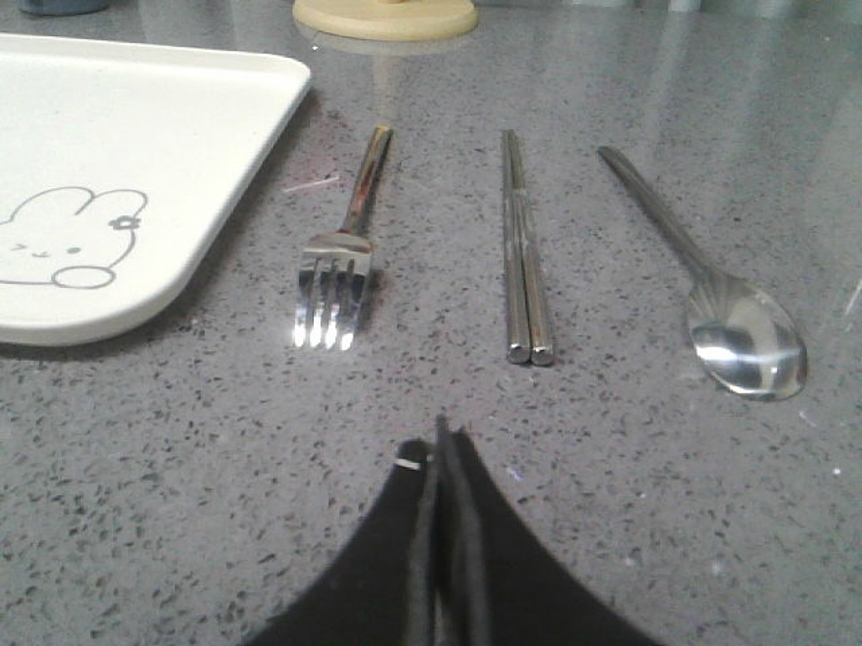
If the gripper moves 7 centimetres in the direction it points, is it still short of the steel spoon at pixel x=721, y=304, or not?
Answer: Yes
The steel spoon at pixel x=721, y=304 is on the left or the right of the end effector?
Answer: right
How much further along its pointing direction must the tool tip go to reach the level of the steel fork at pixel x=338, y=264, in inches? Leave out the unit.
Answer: 4.5
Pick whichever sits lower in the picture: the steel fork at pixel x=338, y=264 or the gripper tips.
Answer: The gripper tips
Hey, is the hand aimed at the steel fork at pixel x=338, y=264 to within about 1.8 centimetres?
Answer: No
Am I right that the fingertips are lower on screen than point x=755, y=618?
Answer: No
